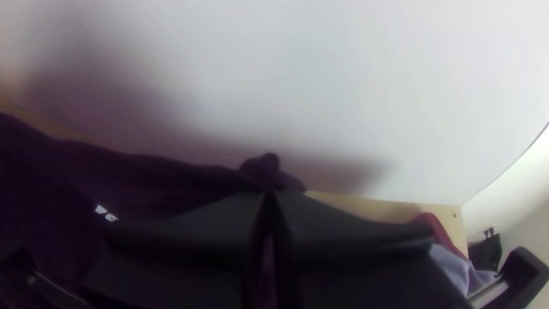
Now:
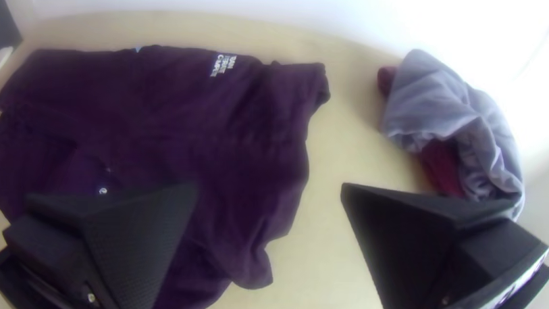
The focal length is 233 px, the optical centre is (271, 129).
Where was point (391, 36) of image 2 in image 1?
[380, 146]
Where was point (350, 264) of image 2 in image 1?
out of view
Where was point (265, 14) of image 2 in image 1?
[212, 127]
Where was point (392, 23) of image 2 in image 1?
[383, 132]
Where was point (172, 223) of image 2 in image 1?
on the gripper
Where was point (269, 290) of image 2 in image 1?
out of view
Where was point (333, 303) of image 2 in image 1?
out of view
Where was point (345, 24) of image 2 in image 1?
[319, 138]
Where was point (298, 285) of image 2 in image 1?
out of view
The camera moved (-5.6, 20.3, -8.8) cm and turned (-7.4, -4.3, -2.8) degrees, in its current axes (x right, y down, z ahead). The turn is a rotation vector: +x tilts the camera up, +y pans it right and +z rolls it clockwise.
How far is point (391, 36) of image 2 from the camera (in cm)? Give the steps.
In image 1: (380, 146)
Lens distortion: too large to triangulate
Estimated depth ≈ 44.7 cm
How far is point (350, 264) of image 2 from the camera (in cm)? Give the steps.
In image 1: out of view, so can't triangulate
Estimated depth ≈ 18.5 cm
